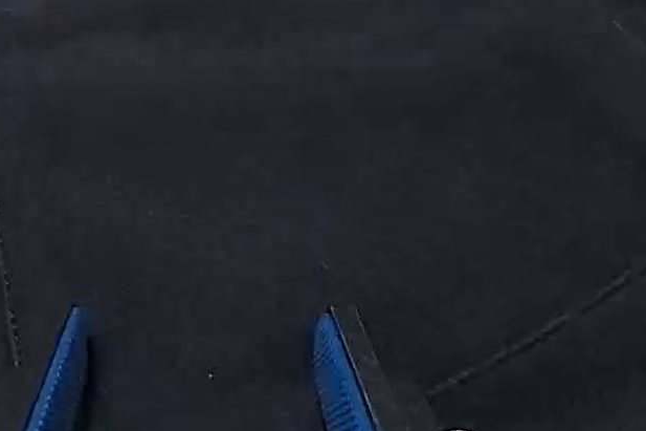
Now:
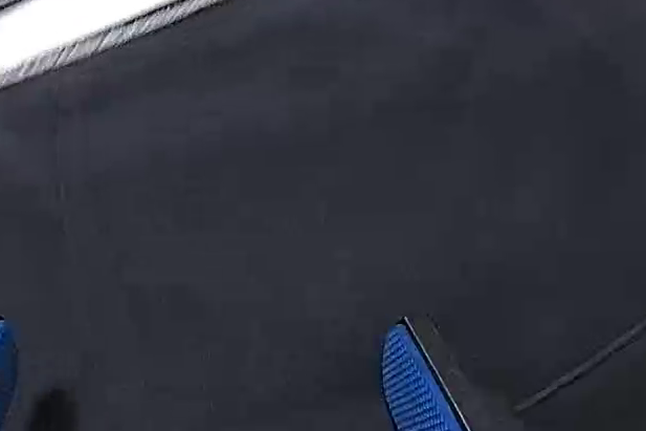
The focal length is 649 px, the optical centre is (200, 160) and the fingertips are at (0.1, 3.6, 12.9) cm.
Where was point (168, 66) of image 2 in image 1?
[113, 8]
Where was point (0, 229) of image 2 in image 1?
out of view
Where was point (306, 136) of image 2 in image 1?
[249, 88]
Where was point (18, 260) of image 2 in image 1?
out of view
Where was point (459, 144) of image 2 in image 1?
[404, 114]
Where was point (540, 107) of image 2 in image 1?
[489, 89]
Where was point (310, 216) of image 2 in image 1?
[248, 166]
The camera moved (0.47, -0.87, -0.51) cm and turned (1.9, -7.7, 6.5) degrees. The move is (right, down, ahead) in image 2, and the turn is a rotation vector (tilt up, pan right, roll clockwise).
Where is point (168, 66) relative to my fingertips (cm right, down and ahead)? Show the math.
In image 1: (113, 8)
Lens distortion: too large to triangulate
Estimated depth ≈ 19.3 cm
Right of the camera = (x - centre x) · depth / focal length = (168 - 200) · 19.3 / 649 = -1.0 cm
Down from the camera = (y - centre y) · depth / focal length = (66 - 160) · 19.3 / 649 = -2.8 cm
Offset = (right, down, depth) - fingertips = (-1.0, -2.8, 19.3) - (0.1, 3.6, 12.9) = (-1.1, -6.4, 6.4) cm
Would the fingertips close on that exact spot? no
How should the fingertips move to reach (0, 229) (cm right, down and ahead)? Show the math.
In image 1: out of view, so can't triangulate
Estimated depth ≈ 16.7 cm
Right of the camera ≈ -5.4 cm
Down from the camera ≈ 1.8 cm
Offset = (right, down, depth) - fingertips = (-5.4, 1.8, 16.7) - (0.1, 3.6, 12.9) = (-5.5, -1.8, 3.8) cm
Would the fingertips close on that exact spot? no
